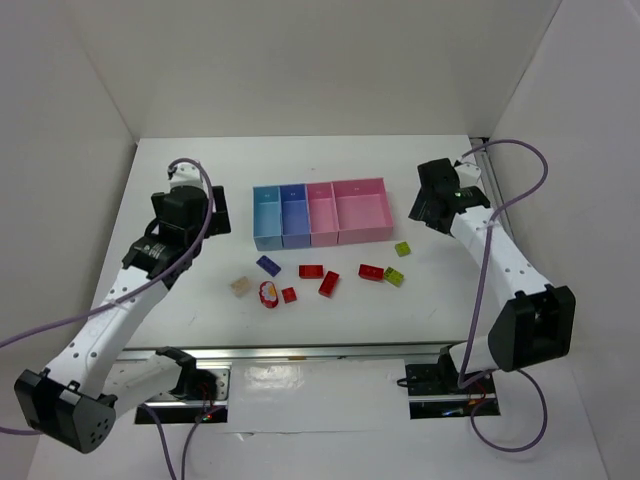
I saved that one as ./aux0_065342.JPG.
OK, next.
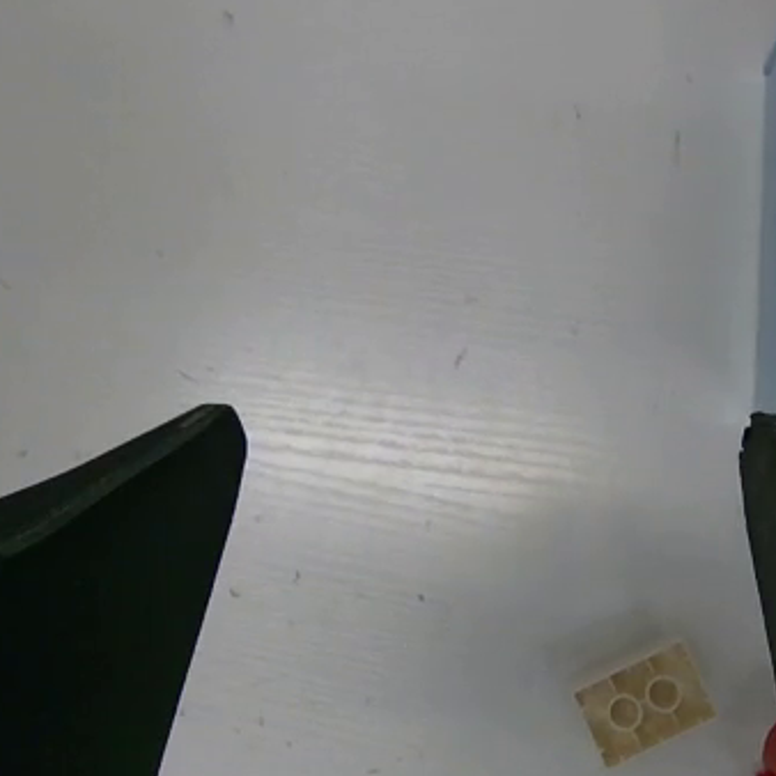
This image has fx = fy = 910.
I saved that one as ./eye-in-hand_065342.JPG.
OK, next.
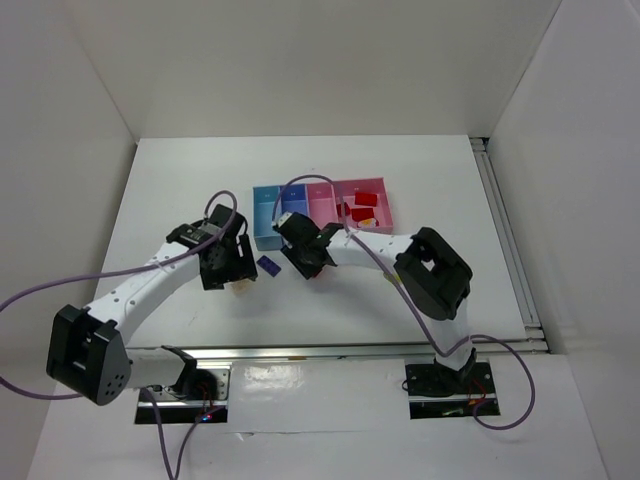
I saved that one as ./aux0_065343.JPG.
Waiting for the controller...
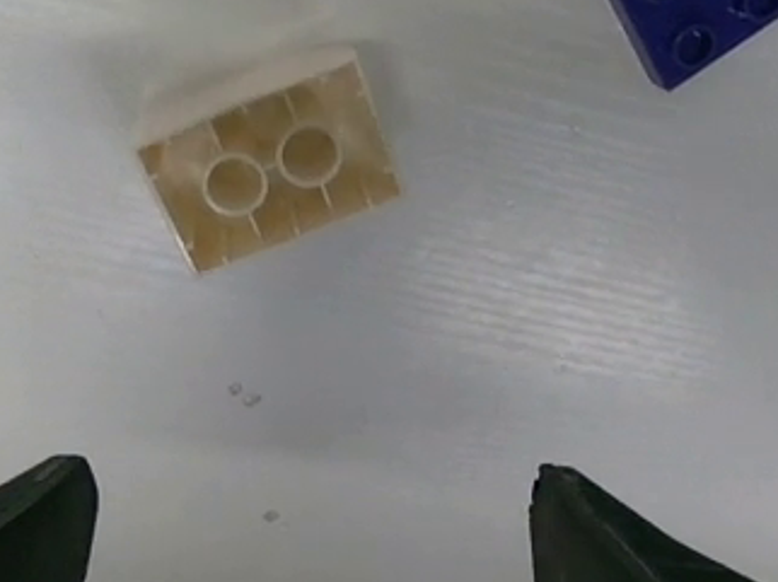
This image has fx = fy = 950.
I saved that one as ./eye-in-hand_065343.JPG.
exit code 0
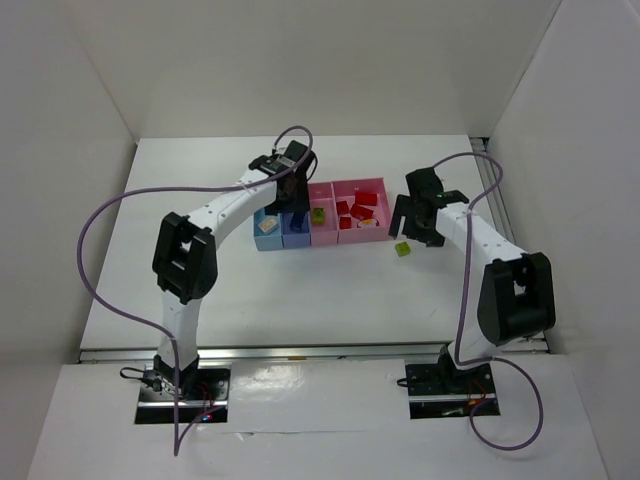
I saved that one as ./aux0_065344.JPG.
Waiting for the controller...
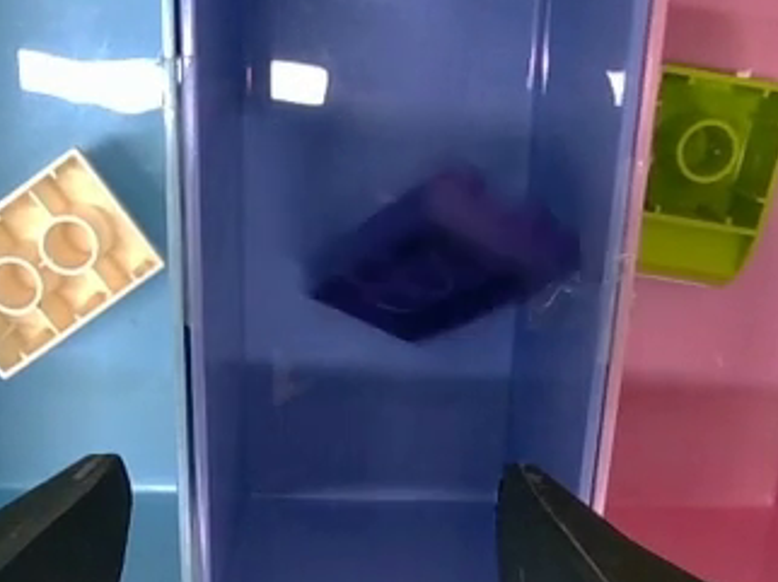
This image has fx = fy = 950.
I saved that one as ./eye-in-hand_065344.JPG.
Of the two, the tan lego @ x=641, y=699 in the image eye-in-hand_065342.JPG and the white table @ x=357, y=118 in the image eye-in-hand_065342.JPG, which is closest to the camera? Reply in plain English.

The tan lego.

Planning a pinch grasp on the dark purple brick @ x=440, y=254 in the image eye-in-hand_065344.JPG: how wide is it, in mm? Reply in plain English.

It measures about 48 millimeters.

